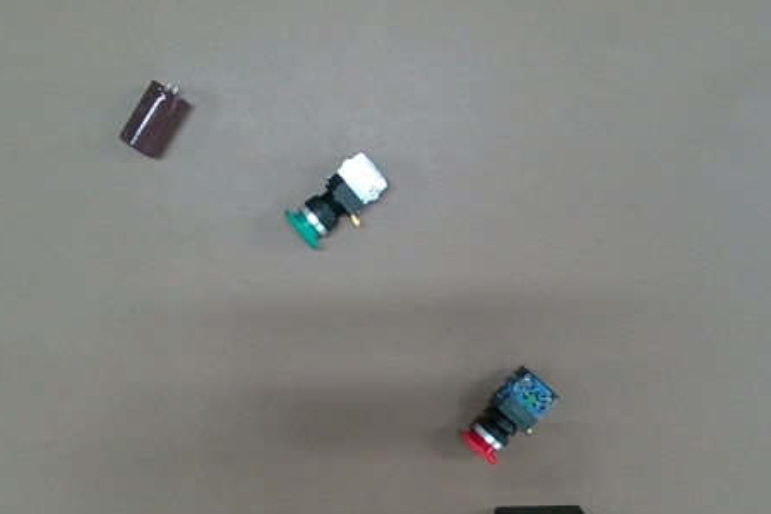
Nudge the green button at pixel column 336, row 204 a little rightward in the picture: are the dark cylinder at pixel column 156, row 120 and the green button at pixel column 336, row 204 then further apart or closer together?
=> further apart
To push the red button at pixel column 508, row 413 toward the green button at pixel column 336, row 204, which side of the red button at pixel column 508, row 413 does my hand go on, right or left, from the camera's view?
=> right
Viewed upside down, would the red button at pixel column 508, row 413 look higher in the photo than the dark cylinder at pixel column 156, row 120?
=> yes
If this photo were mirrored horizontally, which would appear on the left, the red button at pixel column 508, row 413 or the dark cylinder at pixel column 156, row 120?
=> the red button
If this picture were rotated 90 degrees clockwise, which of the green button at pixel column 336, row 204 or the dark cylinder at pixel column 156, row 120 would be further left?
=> the green button
